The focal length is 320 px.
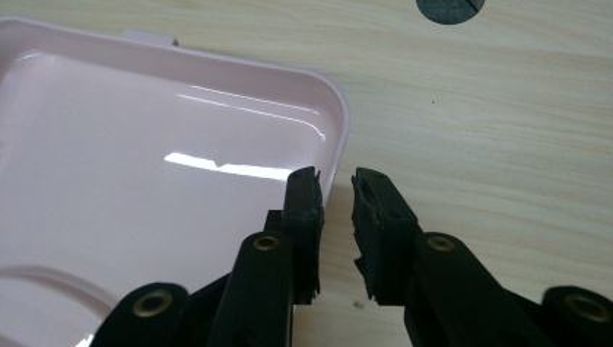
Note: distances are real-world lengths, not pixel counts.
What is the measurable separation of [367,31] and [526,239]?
18.4 cm

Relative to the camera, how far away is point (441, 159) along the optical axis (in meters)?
0.218

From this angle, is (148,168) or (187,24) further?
(187,24)

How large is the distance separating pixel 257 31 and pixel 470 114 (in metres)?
0.178

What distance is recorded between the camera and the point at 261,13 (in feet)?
0.869

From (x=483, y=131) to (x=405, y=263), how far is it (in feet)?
0.580

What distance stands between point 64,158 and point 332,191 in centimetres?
16.5

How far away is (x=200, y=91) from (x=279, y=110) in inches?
1.89

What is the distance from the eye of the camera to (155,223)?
0.549 feet

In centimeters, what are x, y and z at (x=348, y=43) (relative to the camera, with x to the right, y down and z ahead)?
(3.2, -10.2, 24.6)

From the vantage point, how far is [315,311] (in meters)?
0.218

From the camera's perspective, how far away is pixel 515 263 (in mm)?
200

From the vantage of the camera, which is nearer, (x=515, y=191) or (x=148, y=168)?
(x=148, y=168)

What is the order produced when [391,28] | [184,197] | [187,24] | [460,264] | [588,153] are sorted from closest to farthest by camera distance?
[460,264]
[184,197]
[588,153]
[391,28]
[187,24]

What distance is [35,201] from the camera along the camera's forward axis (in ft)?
0.578

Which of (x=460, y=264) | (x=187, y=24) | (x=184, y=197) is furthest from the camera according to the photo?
(x=187, y=24)

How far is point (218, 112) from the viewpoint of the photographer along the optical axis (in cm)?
17.7

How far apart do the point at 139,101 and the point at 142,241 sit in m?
0.080

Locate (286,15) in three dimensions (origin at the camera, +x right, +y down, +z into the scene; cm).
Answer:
(-1.6, -13.0, 26.0)

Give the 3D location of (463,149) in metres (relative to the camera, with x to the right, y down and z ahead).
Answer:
(0.108, -0.017, 0.217)

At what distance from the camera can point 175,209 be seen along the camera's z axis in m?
0.168

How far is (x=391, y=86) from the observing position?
0.765ft

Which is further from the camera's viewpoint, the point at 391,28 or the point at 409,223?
the point at 391,28
